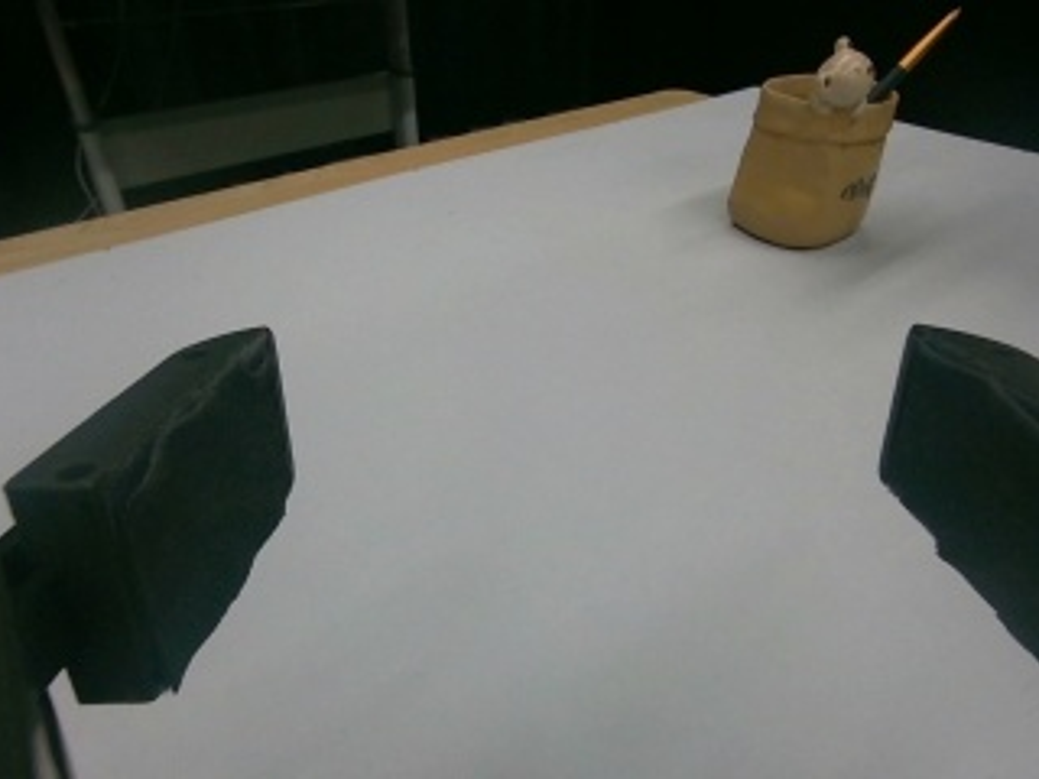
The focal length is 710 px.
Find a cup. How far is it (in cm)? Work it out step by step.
Pixel: (813, 150)
Opposite edges: (785, 246), (824, 112)
Size in the image = √((824 − 785)² + (246 − 112)²) = 140 px
Real size ≈ 7.2 cm
Depth = focal length × real size / size in the image = 710 × 7.2 / 140 = 36.5 cm
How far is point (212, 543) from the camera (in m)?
0.08
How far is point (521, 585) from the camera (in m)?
0.21
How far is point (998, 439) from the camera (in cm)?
7.9
